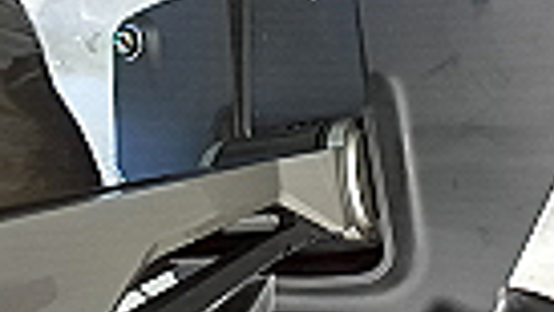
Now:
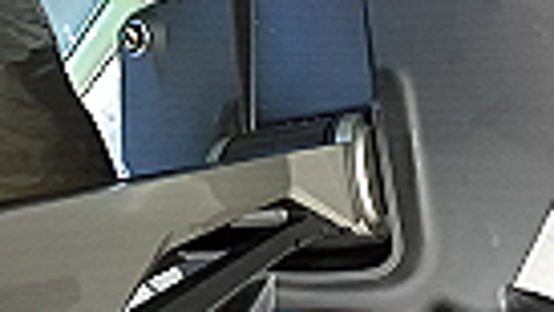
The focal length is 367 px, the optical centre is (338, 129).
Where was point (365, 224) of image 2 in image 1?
[357, 230]
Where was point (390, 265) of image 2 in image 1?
[382, 269]
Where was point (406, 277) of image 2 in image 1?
[398, 281]
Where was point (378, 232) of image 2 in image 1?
[370, 237]
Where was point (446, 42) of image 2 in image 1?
[437, 45]
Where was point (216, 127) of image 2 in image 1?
[208, 131]
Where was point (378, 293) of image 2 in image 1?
[371, 297]
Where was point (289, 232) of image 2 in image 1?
[276, 236]
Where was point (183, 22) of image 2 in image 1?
[179, 23]
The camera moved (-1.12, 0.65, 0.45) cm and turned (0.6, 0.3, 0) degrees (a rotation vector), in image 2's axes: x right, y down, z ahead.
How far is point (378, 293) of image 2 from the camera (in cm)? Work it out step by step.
In image 1: (371, 297)
Lens distortion: small
Without the rotation = (371, 297) rotated by (-0.6, -0.3, 0) degrees = (369, 302)
Disparity in x = 369 - 378 = -9 px, too small to triangulate
Depth ~ 38.2 cm
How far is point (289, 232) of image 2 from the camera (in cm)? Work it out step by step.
In image 1: (276, 236)
Lens distortion: small
Without the rotation = (276, 236) rotated by (-0.6, -0.3, 0) degrees = (274, 240)
Disparity in x = 274 - 289 = -15 px
Pixels from centre = 274 - 338 = -64 px
Depth = (focal length * move right - pixels from centre * move ahead) / disparity = (367 * (-1.12) - (-64) * 0.45) / (-15) = (-411.04 - (-28.8)) / (-15) = -382.24 / (-15) = 25.5 cm
